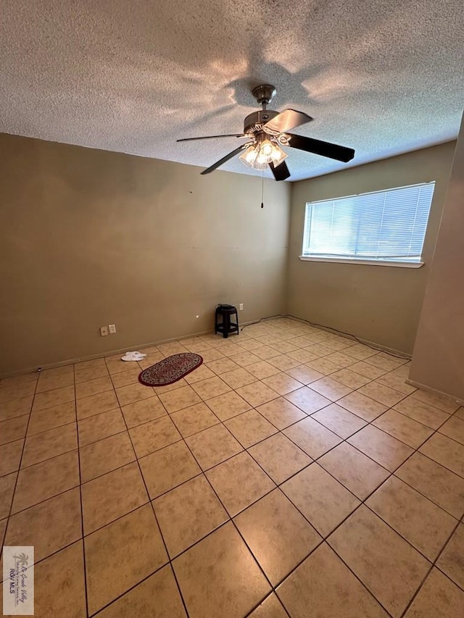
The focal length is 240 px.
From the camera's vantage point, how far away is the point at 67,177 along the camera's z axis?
2.53 m

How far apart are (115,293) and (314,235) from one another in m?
3.25

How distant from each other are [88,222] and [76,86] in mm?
1388

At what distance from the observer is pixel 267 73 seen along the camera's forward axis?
1.44 m

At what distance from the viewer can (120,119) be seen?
1.98 meters

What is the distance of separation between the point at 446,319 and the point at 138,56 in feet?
9.84

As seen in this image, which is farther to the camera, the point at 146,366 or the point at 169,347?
the point at 169,347

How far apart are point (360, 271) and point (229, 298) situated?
1988 millimetres

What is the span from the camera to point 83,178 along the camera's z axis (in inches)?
103

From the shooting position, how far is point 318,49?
1268mm

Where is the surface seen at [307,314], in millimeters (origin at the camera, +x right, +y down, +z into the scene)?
(1361, 105, 4355)

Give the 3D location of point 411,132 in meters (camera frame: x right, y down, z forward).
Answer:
(1.66, -1.63, 2.22)

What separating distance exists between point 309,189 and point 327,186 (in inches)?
13.3

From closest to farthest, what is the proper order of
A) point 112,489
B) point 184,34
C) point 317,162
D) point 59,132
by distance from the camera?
point 184,34
point 112,489
point 59,132
point 317,162

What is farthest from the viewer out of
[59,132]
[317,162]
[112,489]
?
[317,162]

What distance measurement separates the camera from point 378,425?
6.37ft

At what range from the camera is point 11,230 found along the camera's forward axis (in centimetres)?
238

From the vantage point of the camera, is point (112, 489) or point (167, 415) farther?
point (167, 415)

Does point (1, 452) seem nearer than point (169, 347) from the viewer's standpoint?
Yes

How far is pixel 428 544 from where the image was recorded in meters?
1.17

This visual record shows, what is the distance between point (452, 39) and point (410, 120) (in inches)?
36.6

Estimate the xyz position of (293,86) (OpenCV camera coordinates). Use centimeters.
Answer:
(40, -146, 157)

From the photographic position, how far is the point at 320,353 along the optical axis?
324cm
